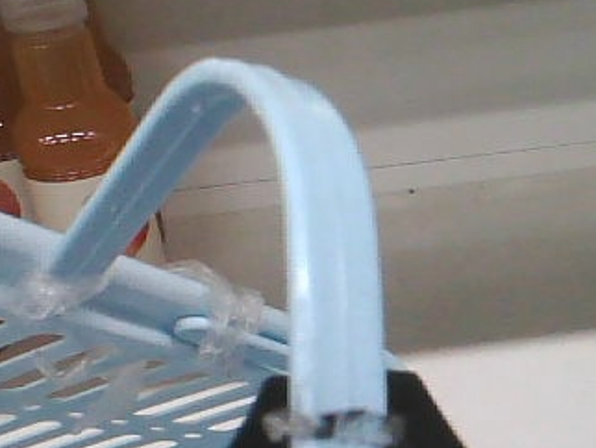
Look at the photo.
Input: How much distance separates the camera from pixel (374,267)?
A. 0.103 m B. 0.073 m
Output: A
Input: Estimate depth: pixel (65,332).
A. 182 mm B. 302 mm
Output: A
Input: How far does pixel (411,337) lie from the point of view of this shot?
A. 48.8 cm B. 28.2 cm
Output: A
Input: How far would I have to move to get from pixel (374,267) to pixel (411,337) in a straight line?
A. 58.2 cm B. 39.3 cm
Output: B
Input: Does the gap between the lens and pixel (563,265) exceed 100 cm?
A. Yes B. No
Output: B
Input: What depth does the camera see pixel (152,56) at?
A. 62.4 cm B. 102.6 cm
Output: A
